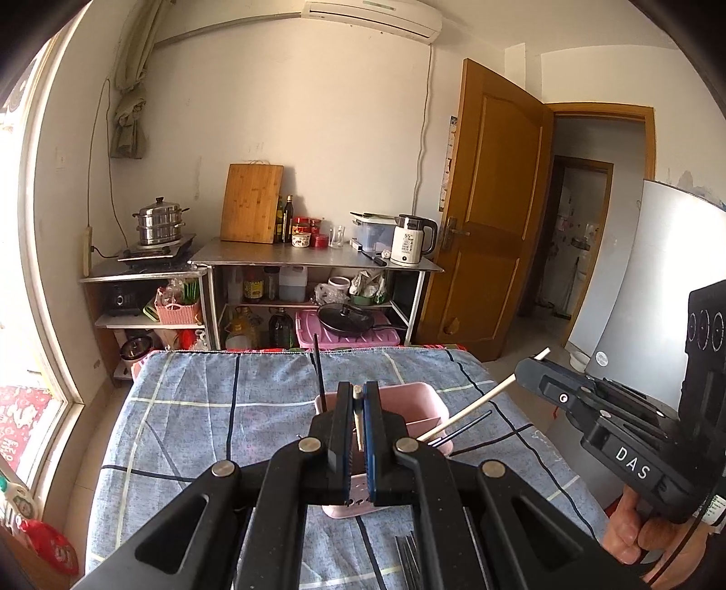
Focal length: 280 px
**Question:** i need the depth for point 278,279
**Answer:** From the viewpoint of this photo, point 278,279 is 152.1cm away.

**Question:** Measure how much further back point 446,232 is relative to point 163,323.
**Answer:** The camera's distance to point 446,232 is greater than its distance to point 163,323 by 31.6cm.

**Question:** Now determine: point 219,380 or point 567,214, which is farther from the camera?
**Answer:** Comparing point 567,214 and point 219,380, the more distant object is point 567,214.

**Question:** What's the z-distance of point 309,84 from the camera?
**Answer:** The photo places point 309,84 at a depth of 115.7cm.

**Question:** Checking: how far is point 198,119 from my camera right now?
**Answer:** The z-distance from the camera to point 198,119 is 107.4cm.

